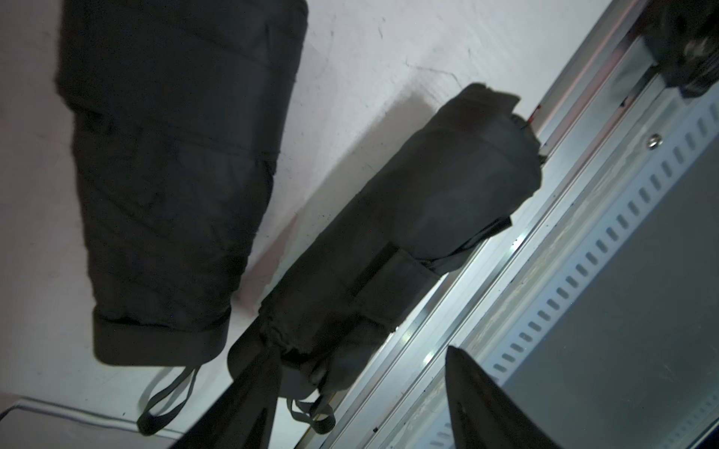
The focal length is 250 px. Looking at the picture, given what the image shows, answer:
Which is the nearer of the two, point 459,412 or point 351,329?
point 459,412

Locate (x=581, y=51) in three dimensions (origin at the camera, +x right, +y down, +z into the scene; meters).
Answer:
(0.124, -0.090, 0.142)

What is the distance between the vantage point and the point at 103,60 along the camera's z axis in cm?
7.6

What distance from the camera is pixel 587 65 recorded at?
0.476 ft

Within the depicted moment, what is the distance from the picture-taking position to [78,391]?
138 mm

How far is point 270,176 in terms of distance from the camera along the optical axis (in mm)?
101

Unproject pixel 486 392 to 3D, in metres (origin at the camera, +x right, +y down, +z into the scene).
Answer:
(0.035, 0.045, 0.071)

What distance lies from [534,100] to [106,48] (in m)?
0.191

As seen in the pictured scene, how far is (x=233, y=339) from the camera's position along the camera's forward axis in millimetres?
150

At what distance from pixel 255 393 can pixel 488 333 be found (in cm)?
18.2

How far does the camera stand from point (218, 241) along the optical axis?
10.1 centimetres

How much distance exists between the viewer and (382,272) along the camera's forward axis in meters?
0.100

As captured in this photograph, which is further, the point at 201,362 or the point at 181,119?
the point at 201,362

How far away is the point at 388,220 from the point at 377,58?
73 mm

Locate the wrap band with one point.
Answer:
[389,268]

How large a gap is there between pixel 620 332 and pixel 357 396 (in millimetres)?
247

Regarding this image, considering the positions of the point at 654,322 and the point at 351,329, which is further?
the point at 654,322

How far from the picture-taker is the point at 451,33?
122mm
